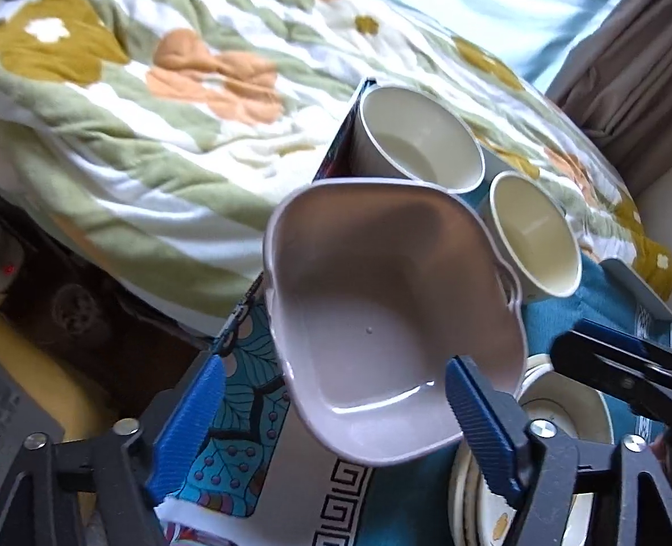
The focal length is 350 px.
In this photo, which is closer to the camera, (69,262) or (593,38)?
(69,262)

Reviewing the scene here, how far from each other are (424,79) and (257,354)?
0.82 m

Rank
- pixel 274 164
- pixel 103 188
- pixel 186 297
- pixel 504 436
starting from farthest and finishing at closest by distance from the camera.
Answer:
pixel 274 164 > pixel 186 297 > pixel 103 188 > pixel 504 436

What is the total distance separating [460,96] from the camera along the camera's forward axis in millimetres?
801

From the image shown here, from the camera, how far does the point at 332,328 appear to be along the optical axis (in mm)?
232

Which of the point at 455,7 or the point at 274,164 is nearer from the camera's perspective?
the point at 274,164

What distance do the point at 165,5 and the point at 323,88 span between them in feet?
1.28

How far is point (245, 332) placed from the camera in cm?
20.7

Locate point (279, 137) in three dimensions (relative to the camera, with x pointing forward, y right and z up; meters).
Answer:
(0.547, -0.094, 0.225)

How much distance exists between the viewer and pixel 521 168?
0.70 metres

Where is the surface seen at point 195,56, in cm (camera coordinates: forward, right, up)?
(54.2, -27.1, 41.6)

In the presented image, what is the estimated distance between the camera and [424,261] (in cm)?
25.8

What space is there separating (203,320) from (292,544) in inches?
13.82

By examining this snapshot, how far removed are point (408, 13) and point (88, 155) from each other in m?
1.07

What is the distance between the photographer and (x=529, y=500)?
5.1cm

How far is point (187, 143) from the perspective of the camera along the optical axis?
1.490 ft

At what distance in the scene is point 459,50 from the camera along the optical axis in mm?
882
